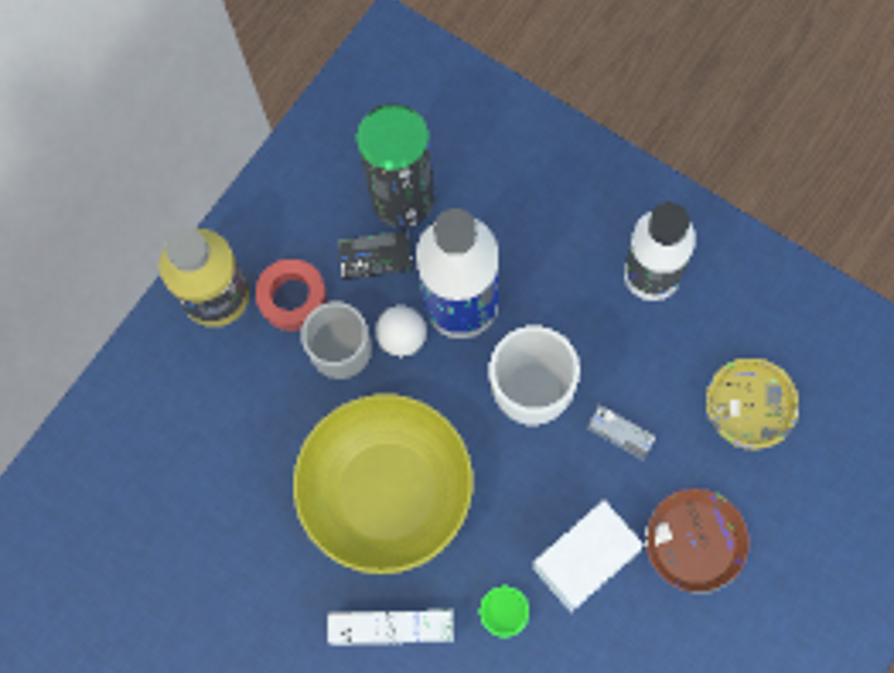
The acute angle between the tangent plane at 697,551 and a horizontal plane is 0°.
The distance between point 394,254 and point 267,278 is 4 inches.
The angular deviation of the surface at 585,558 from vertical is 90°.
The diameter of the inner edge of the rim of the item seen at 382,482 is 5 inches.
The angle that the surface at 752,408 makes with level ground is 0°.
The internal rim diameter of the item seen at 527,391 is 2 inches.
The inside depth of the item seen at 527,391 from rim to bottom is 3 inches.
